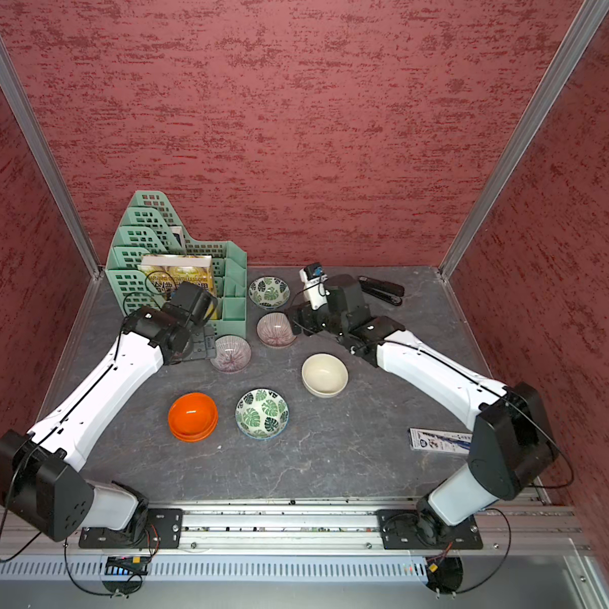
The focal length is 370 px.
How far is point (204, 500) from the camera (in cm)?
79.6
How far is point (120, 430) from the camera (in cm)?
88.5
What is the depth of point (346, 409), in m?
0.924
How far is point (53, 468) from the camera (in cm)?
39.2
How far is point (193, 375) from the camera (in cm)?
98.4
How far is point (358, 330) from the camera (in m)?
0.638
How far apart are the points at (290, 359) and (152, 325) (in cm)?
55.2
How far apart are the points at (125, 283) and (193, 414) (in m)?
0.351
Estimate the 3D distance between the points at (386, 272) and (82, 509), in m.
1.077
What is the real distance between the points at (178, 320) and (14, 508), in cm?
29.8
